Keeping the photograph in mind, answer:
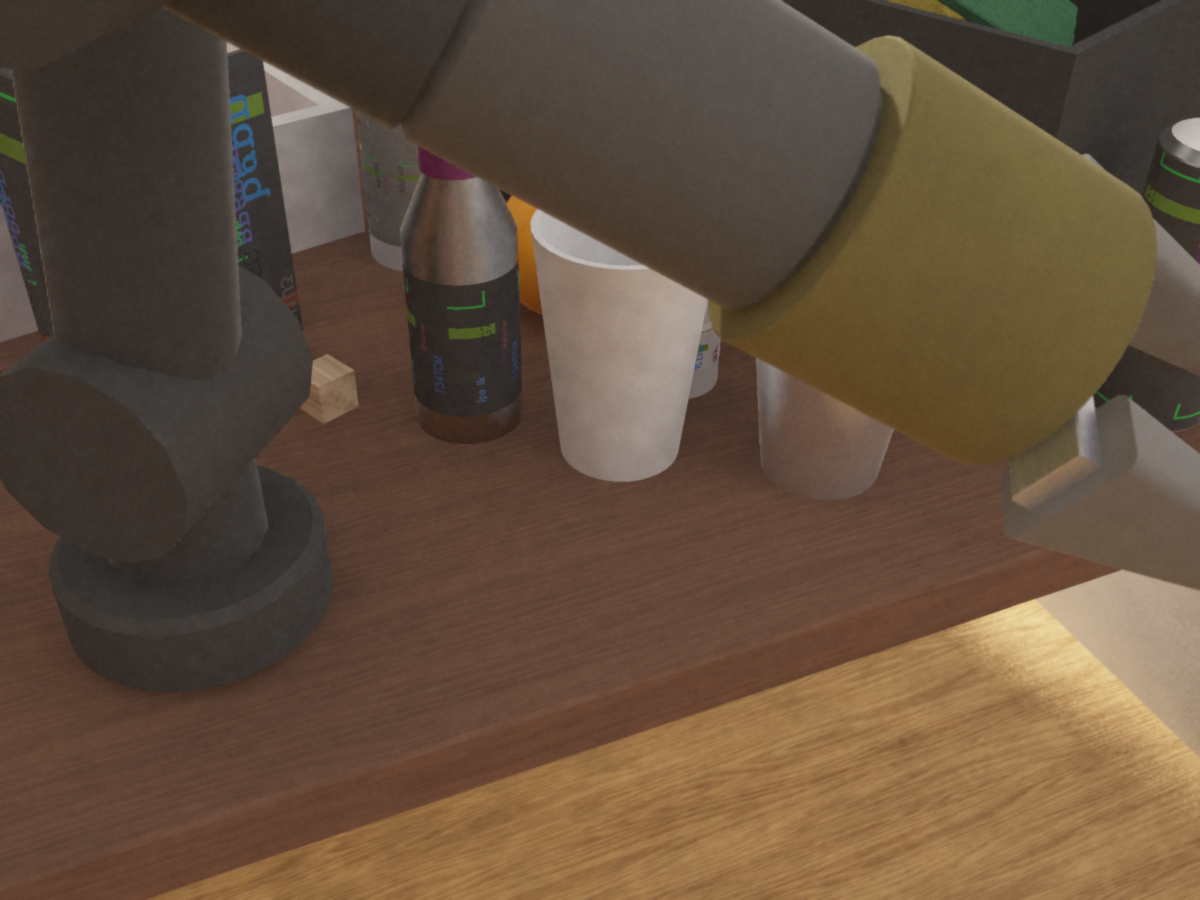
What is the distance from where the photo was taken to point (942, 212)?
0.228 meters

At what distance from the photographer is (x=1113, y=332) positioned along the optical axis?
243 mm

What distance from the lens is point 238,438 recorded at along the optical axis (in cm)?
40.3

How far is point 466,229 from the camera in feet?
1.649

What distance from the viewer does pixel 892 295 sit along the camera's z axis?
9.16 inches

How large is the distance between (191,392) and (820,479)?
0.260 meters

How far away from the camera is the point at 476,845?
115.4cm

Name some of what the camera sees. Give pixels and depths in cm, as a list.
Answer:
- block (331, 389): 56.6 cm
- bottle (462, 305): 51.8 cm

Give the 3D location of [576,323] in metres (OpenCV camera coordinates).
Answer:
(-0.009, -0.050, 0.490)

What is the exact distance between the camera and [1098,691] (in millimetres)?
1319

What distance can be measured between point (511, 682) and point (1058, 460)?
0.804 ft

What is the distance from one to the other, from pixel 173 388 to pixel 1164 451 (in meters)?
0.278

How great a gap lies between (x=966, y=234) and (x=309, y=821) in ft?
0.974

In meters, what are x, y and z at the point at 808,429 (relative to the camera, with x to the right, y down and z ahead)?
(0.085, -0.008, 0.507)

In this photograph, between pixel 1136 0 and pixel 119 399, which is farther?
pixel 1136 0

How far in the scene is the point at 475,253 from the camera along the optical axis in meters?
0.505

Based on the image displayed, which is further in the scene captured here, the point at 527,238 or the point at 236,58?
the point at 527,238
